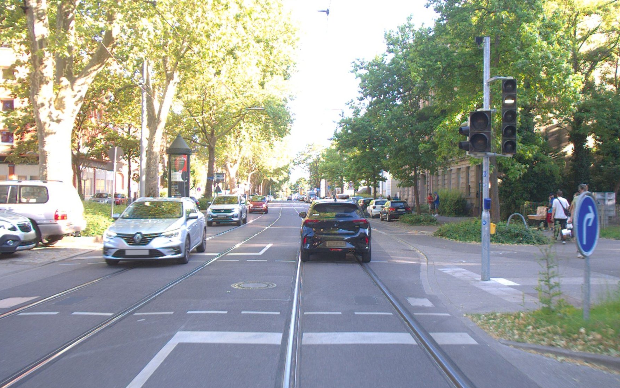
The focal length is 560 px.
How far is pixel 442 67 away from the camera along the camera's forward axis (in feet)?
71.2

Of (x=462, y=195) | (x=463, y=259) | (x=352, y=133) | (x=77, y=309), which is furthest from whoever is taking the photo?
(x=352, y=133)

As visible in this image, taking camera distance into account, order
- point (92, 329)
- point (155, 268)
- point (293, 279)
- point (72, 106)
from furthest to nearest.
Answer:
point (72, 106) > point (155, 268) > point (293, 279) > point (92, 329)

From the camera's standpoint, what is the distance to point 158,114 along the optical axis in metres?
35.9

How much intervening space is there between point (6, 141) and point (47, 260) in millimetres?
45415

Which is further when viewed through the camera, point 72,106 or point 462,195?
point 462,195

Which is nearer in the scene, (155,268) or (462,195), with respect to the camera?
(155,268)

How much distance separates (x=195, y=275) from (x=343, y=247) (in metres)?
3.36

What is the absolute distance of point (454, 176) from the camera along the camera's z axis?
45622mm

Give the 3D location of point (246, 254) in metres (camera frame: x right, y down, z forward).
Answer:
(-1.62, 1.47, 14.46)

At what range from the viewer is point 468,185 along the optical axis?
42.6 m

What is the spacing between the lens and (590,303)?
7112mm

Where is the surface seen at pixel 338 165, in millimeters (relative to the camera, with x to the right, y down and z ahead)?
(4018, -3769, 79069)

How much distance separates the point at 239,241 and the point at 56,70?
9017 mm

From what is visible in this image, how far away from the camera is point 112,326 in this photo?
6.60m

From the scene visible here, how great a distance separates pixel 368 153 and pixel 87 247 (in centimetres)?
3426

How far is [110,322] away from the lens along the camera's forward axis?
7006 millimetres

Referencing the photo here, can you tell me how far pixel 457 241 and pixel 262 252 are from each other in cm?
785

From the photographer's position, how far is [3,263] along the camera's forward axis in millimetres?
13056

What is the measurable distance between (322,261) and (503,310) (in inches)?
233

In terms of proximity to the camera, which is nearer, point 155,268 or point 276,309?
point 276,309

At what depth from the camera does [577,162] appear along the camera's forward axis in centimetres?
3175

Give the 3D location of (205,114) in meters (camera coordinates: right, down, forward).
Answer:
(-11.22, -8.06, 60.67)
